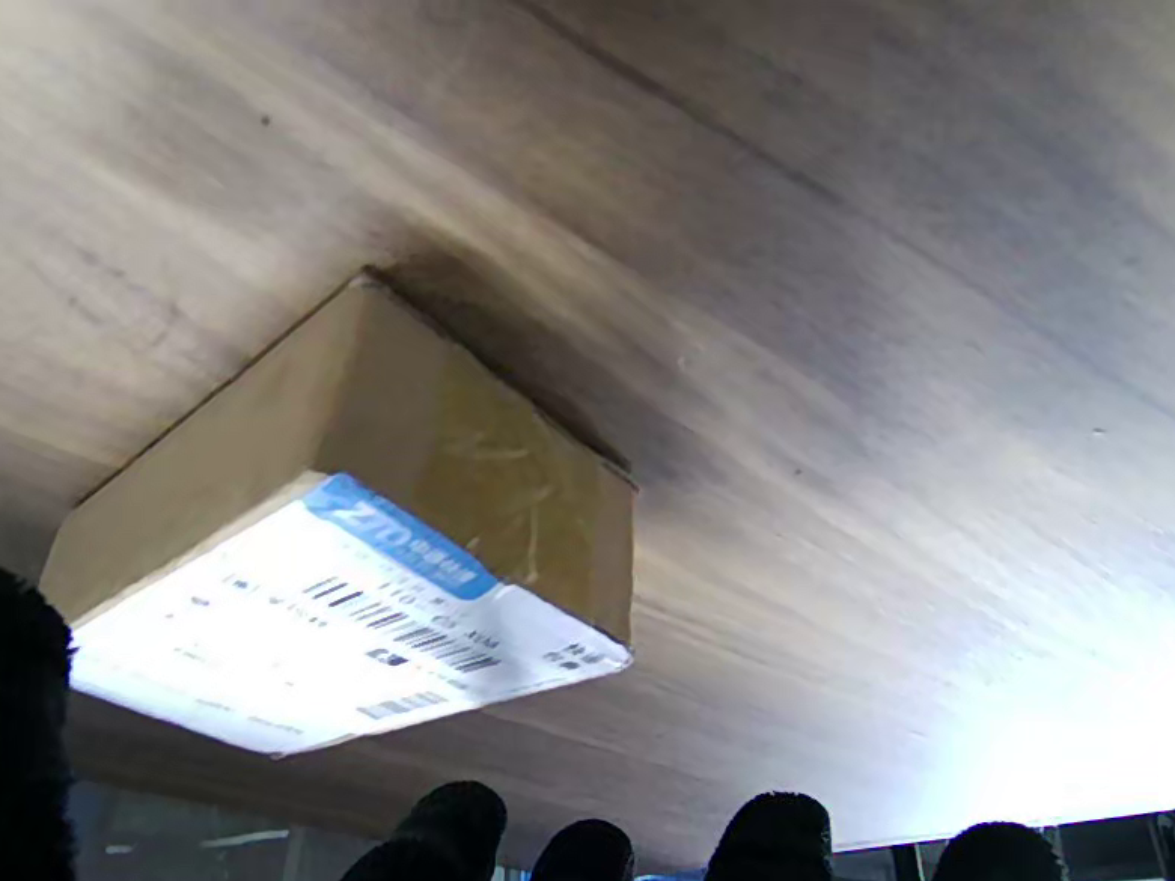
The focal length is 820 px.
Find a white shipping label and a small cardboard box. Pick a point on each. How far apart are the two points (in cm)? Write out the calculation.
White shipping label: pixel (333, 631), depth: about 16.2 cm
Small cardboard box: pixel (341, 571), depth: about 14.3 cm
Difference in the image plane: about 1.3 cm
Depth difference = 16.2 - 14.3 = 1.9 cm
Straight-line distance = sqrt(difference in the image plane^2 + depth difference^2) = sqrt(1.3^2 + 1.9^2) = 2.3 cm
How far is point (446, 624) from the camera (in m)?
0.16
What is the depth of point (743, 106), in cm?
11.2
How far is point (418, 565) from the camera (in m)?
0.14
